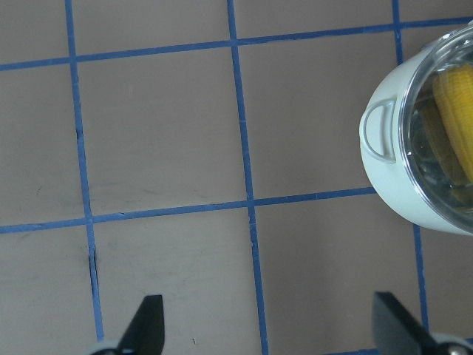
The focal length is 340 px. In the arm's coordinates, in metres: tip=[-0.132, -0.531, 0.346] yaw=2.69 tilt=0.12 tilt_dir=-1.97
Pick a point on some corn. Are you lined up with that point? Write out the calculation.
Corn: pixel (452, 88)
Spot straight below the gripper: (249, 221)
Gap right in the image ~ 0.248 m
Gap up in the image ~ 0.168 m
Image right, in the arm's axes = (cos(yaw), sin(yaw)) = (cos(2.69), sin(2.69)) = (-0.900, 0.436)
Image up, in the arm's axes = (-sin(yaw), cos(yaw)) = (-0.436, -0.900)
Move = gap right * image right + gap up * image up = 0.248 * (-0.900, 0.436) + 0.168 * (-0.436, -0.900) = (-0.296, -0.043) m
New position = tip + move = (-0.132, -0.531) + (-0.296, -0.043) = (-0.428, -0.574) m
Distance to move = sqrt((-0.296)**2 + (-0.043)**2) = 0.299 m
Lined up (within 0.02 m)? 0.299 >= 0.02, so no
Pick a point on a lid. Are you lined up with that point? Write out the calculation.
Lid: pixel (436, 125)
Spot straight below the gripper: (249, 221)
Gap right in the image ~ 0.244 m
Gap up in the image ~ 0.128 m
Image right, in the arm's axes = (cos(yaw), sin(yaw)) = (cos(2.69), sin(2.69)) = (-0.900, 0.436)
Image up, in the arm's axes = (-sin(yaw), cos(yaw)) = (-0.436, -0.900)
Move = gap right * image right + gap up * image up = 0.244 * (-0.900, 0.436) + 0.128 * (-0.436, -0.900) = (-0.275, -0.009) m
New position = tip + move = (-0.132, -0.531) + (-0.275, -0.009) = (-0.407, -0.540) m
Distance to move = sqrt((-0.275)**2 + (-0.009)**2) = 0.275 m
Lined up (within 0.02 m)? 0.275 >= 0.02, so no
